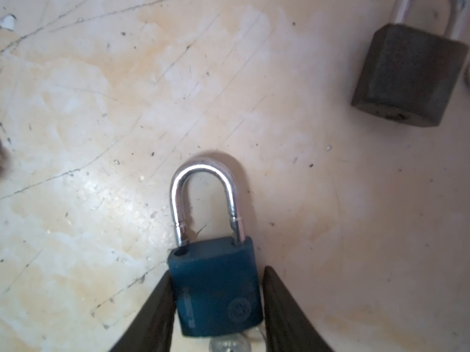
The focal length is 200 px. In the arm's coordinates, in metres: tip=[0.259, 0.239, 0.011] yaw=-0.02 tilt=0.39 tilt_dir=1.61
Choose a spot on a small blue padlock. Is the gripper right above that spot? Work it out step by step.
Small blue padlock: pixel (214, 288)
Where the gripper would land: (214, 283)
Offset right in the picture ≈ 0.000 m
Offset up in the picture ≈ 0.005 m (measured parallel to the ground, though from here the point appears below the landing spot)
Picture right, in the arm's axes = (cos(yaw), sin(yaw)) = (cos(-0.02), sin(-0.02)) = (1.000, -0.020)
Picture up, in the arm's axes = (-sin(yaw), cos(yaw)) = (0.020, 1.000)
Move = offset right × picture right + offset up × picture up = 0.000 × (1.000, -0.020) + 0.005 × (0.020, 1.000) = (0.000, 0.005) m
Target = tip + move = (0.259, 0.239) + (0.000, 0.005) = (0.259, 0.244) m
Length of the move = √(0.000² + 0.005²) = 0.005 m
Lined up (within 0.02 m)? 0.005 < 0.02, so yes
